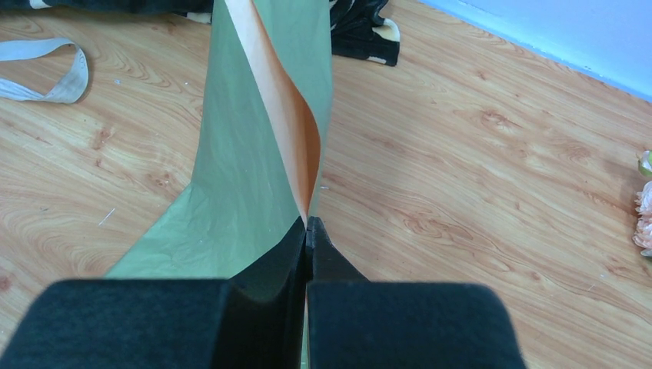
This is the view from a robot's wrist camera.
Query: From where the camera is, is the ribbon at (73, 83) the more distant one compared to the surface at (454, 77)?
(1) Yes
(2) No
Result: (2)
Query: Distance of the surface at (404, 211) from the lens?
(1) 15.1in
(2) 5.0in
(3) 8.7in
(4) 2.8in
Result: (1)
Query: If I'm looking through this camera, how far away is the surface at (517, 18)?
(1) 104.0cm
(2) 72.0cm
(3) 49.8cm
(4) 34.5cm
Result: (3)
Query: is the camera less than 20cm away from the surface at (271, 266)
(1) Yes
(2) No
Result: (1)
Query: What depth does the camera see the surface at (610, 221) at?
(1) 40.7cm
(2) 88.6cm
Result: (1)
